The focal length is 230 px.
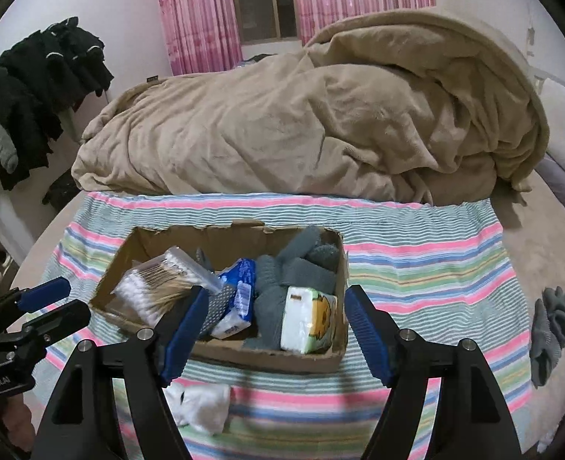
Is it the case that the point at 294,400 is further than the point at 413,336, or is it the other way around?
the point at 294,400

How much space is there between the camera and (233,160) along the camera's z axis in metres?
0.357

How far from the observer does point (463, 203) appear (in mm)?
289

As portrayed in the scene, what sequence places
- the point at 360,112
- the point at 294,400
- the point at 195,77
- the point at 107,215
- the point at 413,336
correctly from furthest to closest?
the point at 195,77
the point at 107,215
the point at 360,112
the point at 294,400
the point at 413,336

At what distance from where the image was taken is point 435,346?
2.58 inches

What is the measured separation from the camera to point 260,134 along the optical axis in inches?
12.78

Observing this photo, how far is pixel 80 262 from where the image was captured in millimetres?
306

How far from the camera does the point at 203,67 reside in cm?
205.6

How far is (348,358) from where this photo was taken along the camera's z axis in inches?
7.28

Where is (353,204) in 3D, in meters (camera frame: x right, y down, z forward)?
(0.103, -0.036, 0.324)

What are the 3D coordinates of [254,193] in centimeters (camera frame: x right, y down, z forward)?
(-4.4, -5.9, 36.5)

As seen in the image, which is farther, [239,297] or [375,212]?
[375,212]

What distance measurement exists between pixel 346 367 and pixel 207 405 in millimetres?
126

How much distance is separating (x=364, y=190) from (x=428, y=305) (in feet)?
0.631

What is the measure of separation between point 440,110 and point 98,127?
83.8 centimetres

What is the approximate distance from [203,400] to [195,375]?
0.045m

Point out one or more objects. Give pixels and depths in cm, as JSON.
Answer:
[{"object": "cotton swab pack", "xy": [160, 285], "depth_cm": 18.0}, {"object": "blue tissue pack", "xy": [239, 292], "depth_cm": 19.6}, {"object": "striped cloth", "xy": [429, 273], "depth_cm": 25.1}, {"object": "bunched tan blanket", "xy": [317, 123], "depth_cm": 30.3}, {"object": "white-green tissue pack", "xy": [310, 322], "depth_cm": 14.6}, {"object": "cardboard box", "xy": [264, 355], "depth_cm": 14.1}]

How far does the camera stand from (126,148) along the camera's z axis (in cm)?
42.2
